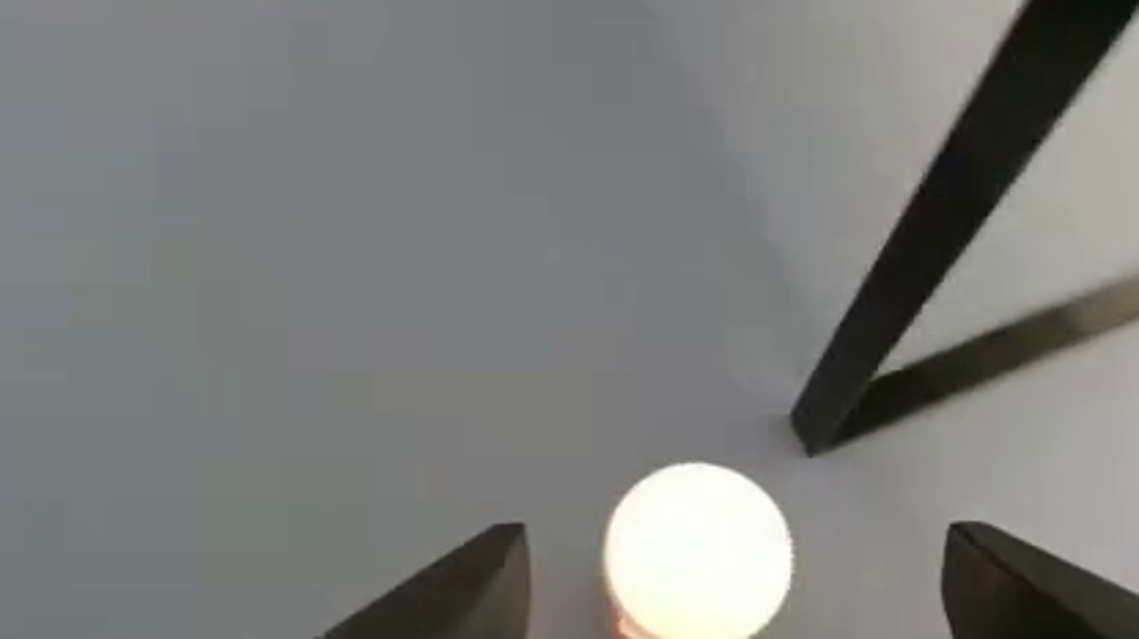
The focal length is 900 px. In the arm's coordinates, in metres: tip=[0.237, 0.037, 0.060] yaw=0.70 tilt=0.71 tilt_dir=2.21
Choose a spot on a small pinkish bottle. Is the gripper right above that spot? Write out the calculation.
Small pinkish bottle: at (695, 563)
Going straight down, the gripper lands at: (753, 579)
Gap right in the image ≈ -0.008 m
Gap up in the image ≈ 0.001 m
Image right, in the arm's axes = (cos(yaw), sin(yaw)) = (cos(0.70), sin(0.70)) = (0.765, 0.644)
Image up, in the arm's axes = (-sin(yaw), cos(yaw)) = (-0.644, 0.765)
Move = gap right * image right + gap up * image up = -0.008 * (0.765, 0.644) + 0.001 * (-0.644, 0.765) = (-0.007, -0.004) m
New position = tip + move = (0.237, 0.037) + (-0.007, -0.004) = (0.230, 0.033) m
Distance to move = sqrt((-0.007)^2 + (-0.004)^2) = 0.008 m
Lined up (within 0.02 m)? 0.008 < 0.02, so yes
